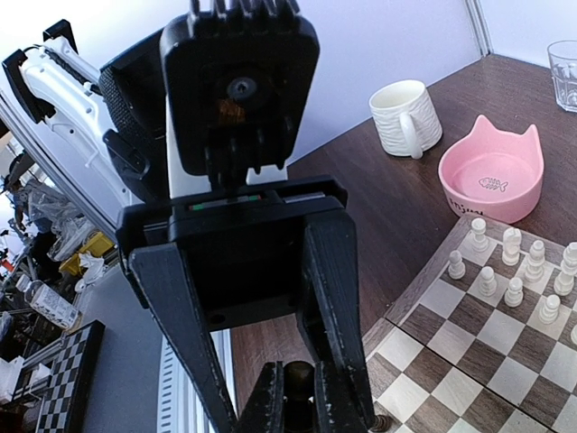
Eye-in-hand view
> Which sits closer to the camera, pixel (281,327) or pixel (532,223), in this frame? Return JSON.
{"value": "pixel (532,223)"}
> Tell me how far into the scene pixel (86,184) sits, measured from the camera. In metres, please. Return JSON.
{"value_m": 0.596}
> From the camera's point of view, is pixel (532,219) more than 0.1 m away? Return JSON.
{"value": true}
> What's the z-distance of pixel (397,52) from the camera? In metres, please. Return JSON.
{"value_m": 0.566}
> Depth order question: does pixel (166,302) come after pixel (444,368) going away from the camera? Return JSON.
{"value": false}
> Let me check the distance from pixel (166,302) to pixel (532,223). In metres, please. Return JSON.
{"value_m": 0.335}
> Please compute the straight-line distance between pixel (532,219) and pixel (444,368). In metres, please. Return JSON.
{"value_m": 0.189}
